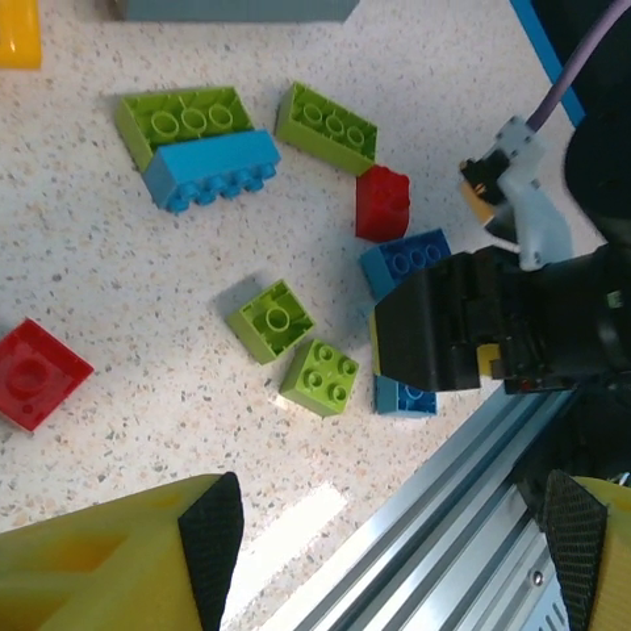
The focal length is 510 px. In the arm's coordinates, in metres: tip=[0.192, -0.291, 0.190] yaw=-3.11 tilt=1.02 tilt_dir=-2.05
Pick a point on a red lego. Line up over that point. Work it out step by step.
Red lego: pixel (25, 372)
Where the gripper would land: (144, 505)
Gap right in the image ≈ -0.056 m
Gap up in the image ≈ 0.047 m
Image right, in the arm's axes = (cos(yaw), sin(yaw)) = (cos(-3.11), sin(-3.11)) = (-1.000, -0.032)
Image up, in the arm's axes = (-sin(yaw), cos(yaw)) = (0.032, -1.000)
Move = gap right * image right + gap up * image up = -0.056 * (-1.000, -0.032) + 0.047 * (0.032, -1.000) = (0.058, -0.045) m
Goal = tip + move = (0.192, -0.291) + (0.058, -0.045) = (0.250, -0.336) m
Distance to move = sqrt(0.058^2 + (-0.045)^2) = 0.073 m
Lined up already (within 0.02 m)? 0.073 >= 0.02, so no
